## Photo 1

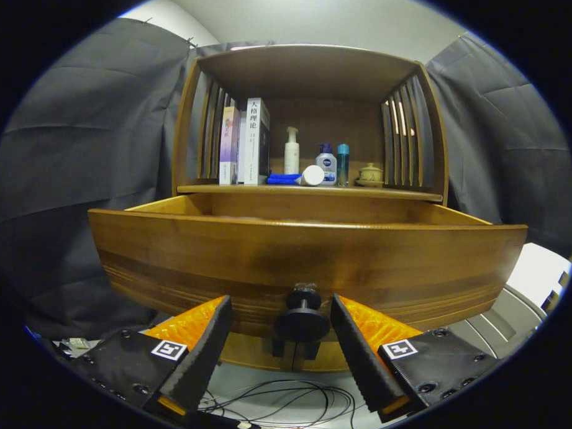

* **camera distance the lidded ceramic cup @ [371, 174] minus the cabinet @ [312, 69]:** 0.149 m
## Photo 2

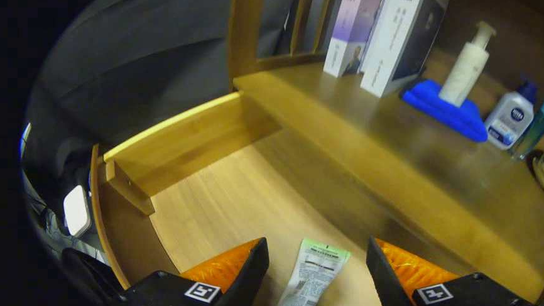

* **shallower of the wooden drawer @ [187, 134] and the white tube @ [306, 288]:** the white tube
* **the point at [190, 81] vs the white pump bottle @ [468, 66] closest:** the white pump bottle @ [468, 66]
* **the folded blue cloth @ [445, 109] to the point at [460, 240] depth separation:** 0.100 m
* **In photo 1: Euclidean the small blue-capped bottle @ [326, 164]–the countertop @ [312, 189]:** 0.256 m
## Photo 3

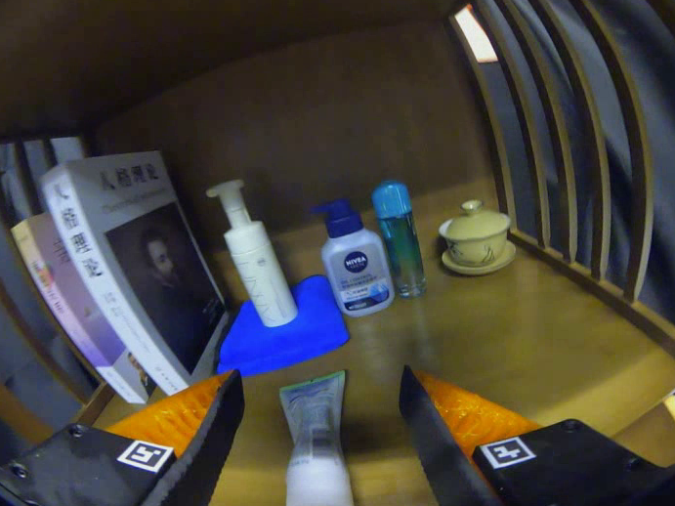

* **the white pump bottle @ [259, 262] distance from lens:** 0.312 m
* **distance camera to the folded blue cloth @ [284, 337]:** 0.285 m
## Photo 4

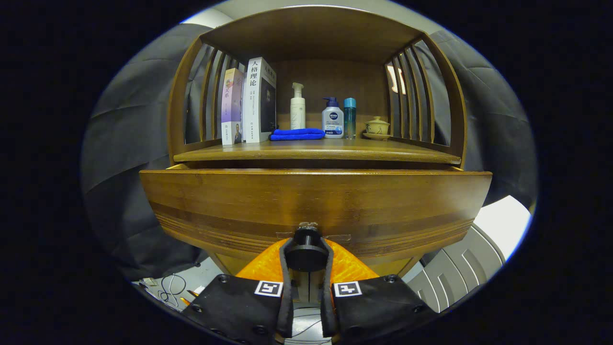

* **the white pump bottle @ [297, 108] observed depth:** 0.395 m
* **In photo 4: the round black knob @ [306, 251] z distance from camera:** 0.105 m
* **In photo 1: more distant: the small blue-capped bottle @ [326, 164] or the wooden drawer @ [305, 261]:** the small blue-capped bottle
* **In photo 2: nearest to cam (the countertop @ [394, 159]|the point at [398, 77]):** the countertop @ [394, 159]
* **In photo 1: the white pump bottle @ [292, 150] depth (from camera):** 0.566 m
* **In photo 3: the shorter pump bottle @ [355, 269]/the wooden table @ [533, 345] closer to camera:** the wooden table
